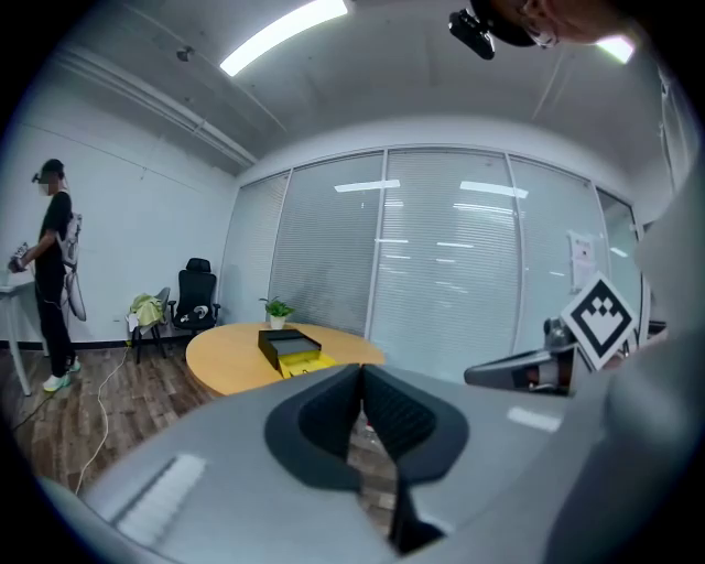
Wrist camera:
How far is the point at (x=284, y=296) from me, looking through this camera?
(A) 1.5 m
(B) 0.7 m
A
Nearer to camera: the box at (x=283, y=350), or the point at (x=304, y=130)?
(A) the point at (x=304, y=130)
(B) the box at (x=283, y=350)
B
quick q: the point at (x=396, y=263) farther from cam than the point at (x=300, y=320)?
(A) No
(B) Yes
A
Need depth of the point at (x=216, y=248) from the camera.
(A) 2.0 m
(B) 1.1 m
A
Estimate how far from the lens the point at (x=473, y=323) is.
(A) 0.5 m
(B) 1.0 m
B
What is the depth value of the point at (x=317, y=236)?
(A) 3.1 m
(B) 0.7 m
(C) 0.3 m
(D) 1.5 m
D
